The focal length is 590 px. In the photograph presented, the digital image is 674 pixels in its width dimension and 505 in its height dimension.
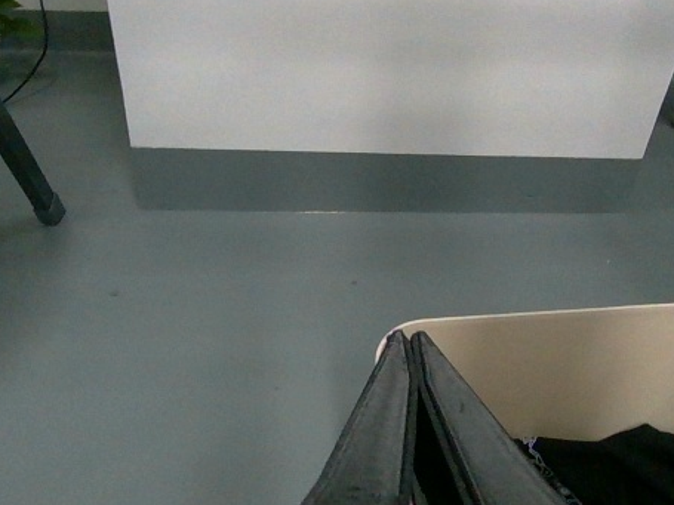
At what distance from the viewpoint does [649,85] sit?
0.962m

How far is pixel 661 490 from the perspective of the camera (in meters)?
0.558

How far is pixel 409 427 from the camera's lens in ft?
0.249

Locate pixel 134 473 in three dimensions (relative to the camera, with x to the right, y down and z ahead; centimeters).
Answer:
(-21.7, 23.6, 63.6)

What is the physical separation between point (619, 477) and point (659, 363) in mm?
120

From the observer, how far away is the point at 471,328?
0.511 metres

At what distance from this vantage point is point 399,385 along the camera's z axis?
0.083 meters

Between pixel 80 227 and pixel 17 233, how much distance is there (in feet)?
0.314

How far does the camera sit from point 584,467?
1.931ft

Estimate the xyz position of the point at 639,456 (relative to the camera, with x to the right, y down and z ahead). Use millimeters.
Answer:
(300, 203, 583)

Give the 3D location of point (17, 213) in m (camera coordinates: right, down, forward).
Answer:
(-0.537, -0.065, 0.992)

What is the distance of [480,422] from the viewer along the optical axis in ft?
0.251

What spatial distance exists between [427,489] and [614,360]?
0.547 m

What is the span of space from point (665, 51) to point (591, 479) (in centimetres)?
70.3

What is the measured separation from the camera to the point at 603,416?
0.614 meters

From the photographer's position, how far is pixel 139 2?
0.832 meters
